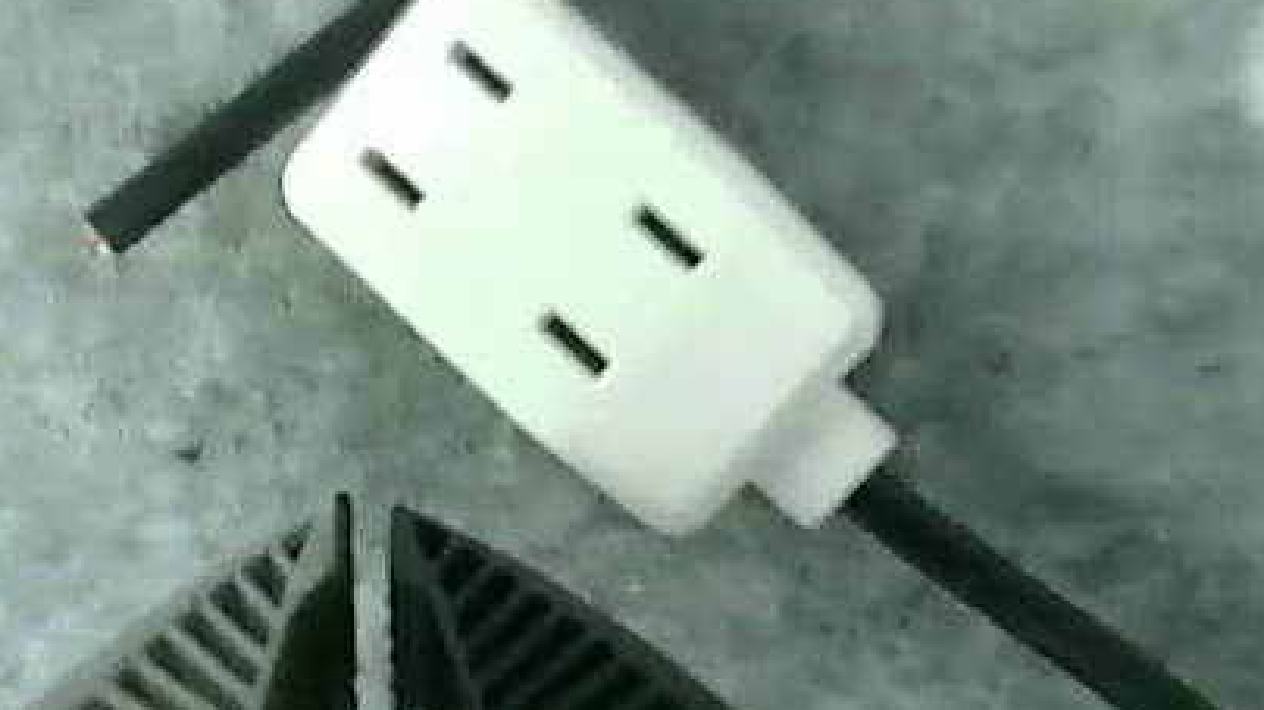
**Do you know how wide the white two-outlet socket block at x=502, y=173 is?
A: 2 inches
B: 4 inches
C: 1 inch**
C

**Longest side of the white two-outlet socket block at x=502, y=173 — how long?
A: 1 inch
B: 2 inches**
B

